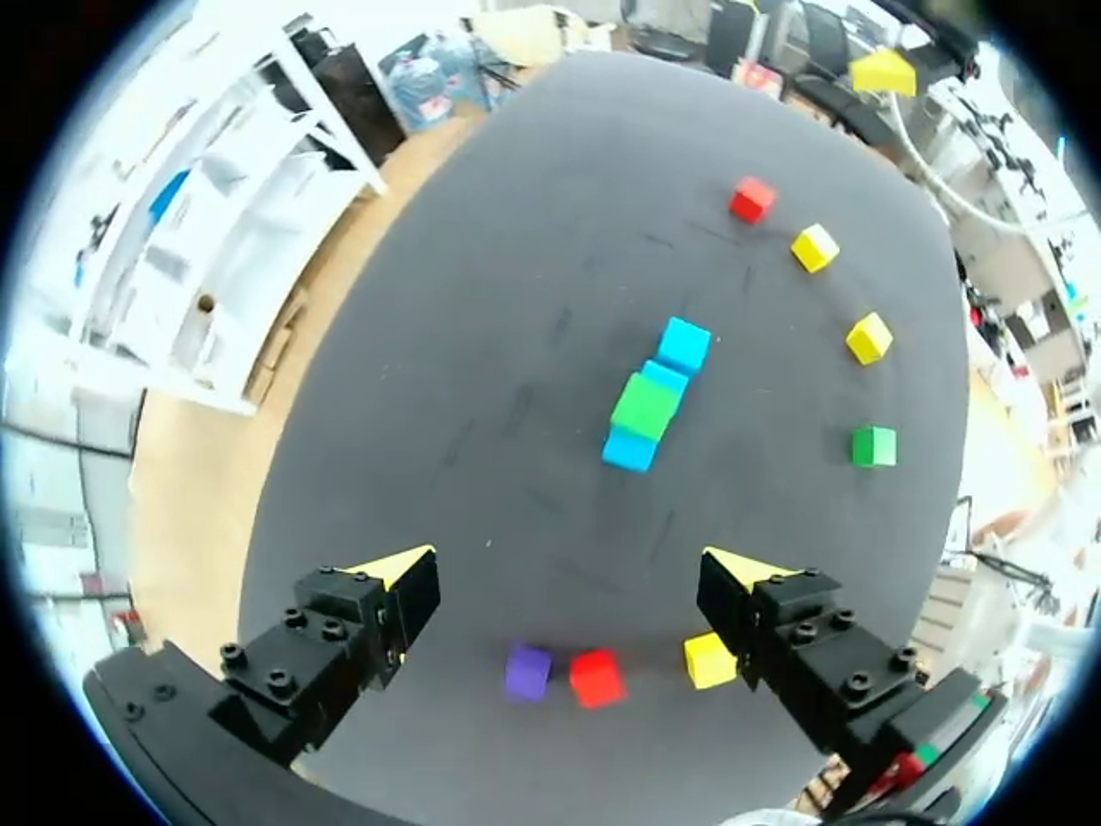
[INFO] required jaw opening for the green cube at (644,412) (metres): 0.030
